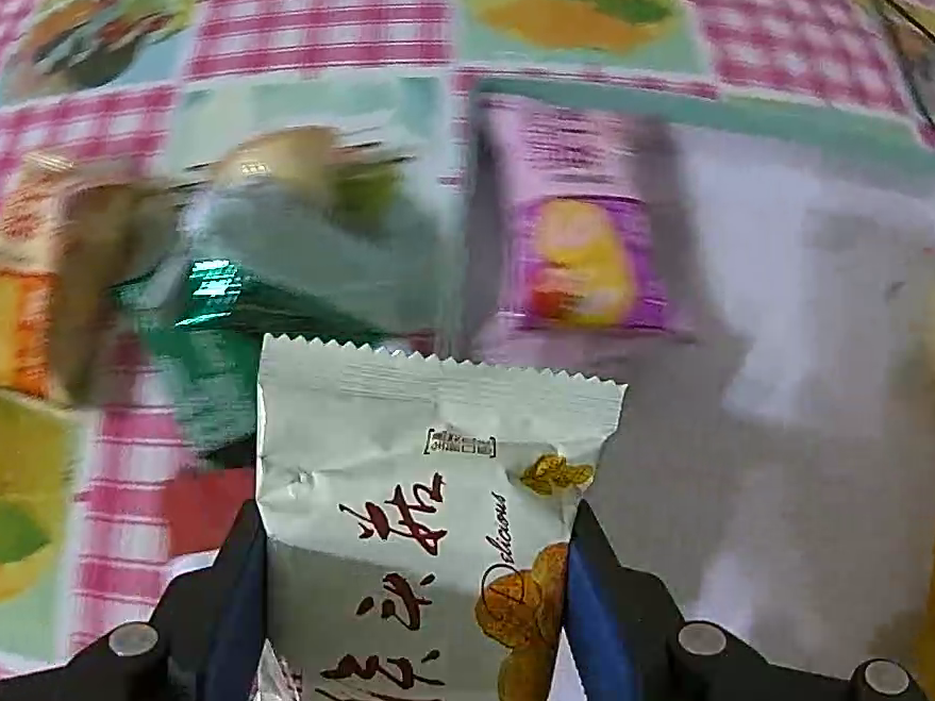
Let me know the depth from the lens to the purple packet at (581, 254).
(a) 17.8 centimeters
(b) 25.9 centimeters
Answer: (a)
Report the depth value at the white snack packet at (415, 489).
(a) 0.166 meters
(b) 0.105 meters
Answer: (b)
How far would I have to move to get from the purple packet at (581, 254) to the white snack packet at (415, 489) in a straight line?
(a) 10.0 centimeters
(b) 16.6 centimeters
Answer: (a)
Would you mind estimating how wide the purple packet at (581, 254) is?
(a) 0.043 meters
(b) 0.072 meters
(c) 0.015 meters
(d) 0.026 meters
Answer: (a)
